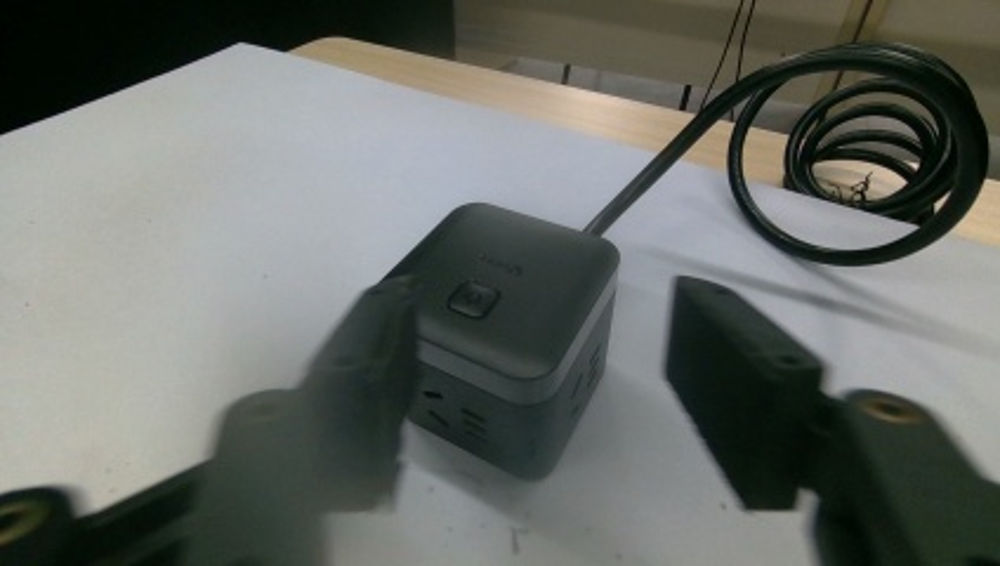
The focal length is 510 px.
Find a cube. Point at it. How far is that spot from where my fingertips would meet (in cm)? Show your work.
Where the fingertips would meet: at (539, 312), depth ≈ 11.2 cm
Cube: at (520, 319), depth ≈ 13.7 cm
Ahead = object depth - fingertip depth = 13.7 - 11.2 = 2.5 cm
Right of the fingertips ≈ -0.3 cm
Down from the fingertips ≈ 0.3 cm
Total distance = √(ahead² + right² + down²) = √(2.5² + (-0.3)² + 0.3²) = 2.5 cm
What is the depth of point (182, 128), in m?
0.361
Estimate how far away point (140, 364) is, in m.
0.207
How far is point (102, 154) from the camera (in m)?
0.340
